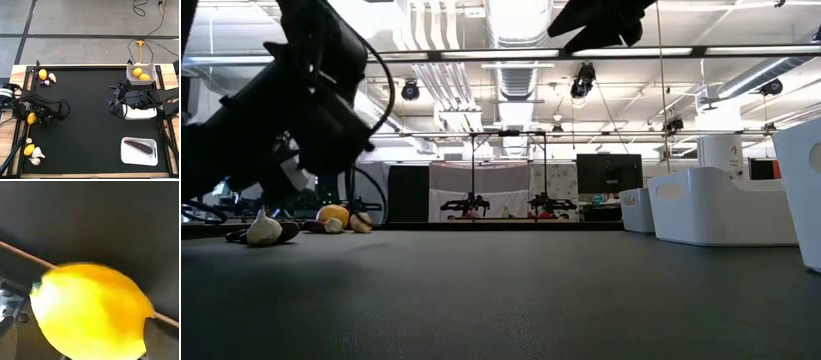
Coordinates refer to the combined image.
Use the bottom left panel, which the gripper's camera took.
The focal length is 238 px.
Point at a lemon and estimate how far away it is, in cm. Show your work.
Location: (91, 312)
Edges: (30, 300), (144, 326)
Size in the image = sqrt((144 - 30)^2 + (326 - 300)^2) = 117 px
Actual size: about 5.4 cm
Depth = focal length * actual size / size in the image = 238 * 5.4 / 117 = 11.0 cm
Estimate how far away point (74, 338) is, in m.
0.109
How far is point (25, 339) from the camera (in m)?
0.146
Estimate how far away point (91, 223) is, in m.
0.101
